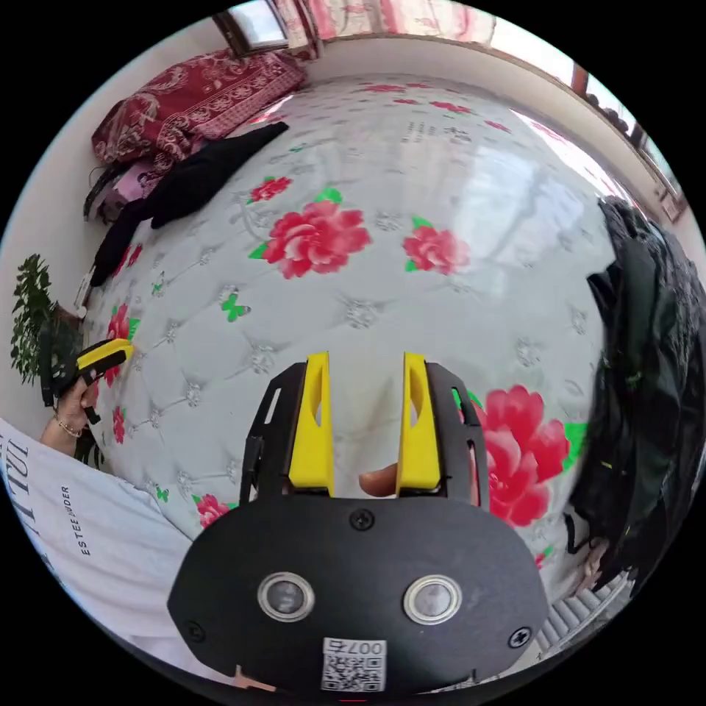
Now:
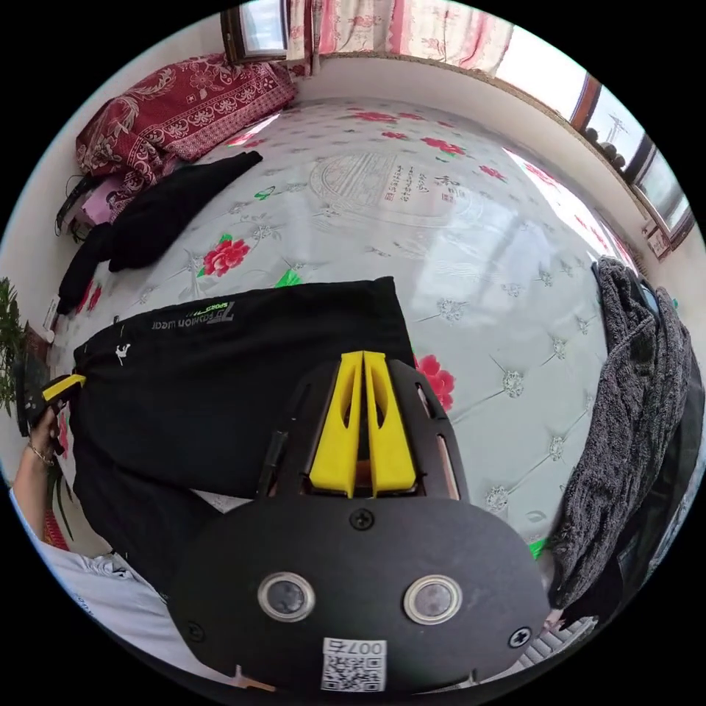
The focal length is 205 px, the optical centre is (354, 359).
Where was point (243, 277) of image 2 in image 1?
[288, 200]
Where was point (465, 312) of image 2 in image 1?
[477, 210]
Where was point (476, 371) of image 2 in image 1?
[493, 248]
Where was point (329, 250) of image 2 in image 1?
[360, 174]
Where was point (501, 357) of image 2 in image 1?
[514, 242]
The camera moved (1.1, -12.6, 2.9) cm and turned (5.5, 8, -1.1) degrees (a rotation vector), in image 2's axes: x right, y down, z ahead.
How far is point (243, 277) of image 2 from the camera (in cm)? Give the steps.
In image 1: (288, 200)
Lens distortion: too large to triangulate
Depth ≈ 23.4 cm
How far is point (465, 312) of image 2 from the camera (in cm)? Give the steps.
In image 1: (477, 210)
Lens distortion: too large to triangulate
Depth ≈ 22.0 cm
